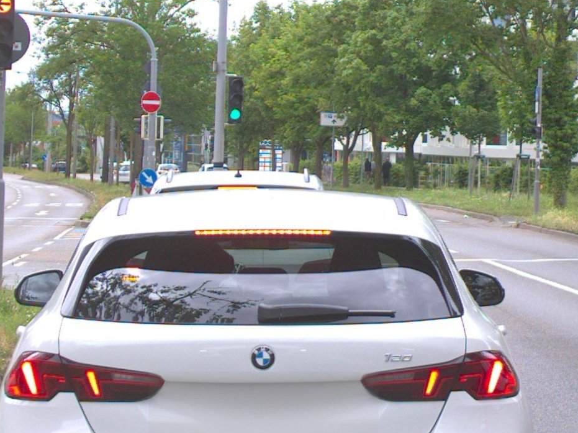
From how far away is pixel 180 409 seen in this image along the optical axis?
6.52 m

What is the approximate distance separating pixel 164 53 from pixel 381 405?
5891 centimetres

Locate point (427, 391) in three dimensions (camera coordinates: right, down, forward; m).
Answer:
(0.42, 0.53, 6.53)

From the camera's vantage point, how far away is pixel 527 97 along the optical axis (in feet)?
242

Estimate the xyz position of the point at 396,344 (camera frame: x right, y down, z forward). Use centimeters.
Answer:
(33, 39, 649)

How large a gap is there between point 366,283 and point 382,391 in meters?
0.33

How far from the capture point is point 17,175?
2274cm

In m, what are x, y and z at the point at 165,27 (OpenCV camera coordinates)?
(-3.84, -5.85, 66.16)

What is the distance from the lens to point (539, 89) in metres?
67.5

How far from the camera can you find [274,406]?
257 inches

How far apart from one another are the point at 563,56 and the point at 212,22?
1900 centimetres

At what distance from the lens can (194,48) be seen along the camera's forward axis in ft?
216

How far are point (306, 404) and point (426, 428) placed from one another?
379 millimetres

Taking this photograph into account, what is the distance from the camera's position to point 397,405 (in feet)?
21.4

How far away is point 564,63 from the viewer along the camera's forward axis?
64465mm

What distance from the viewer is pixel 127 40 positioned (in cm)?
6635
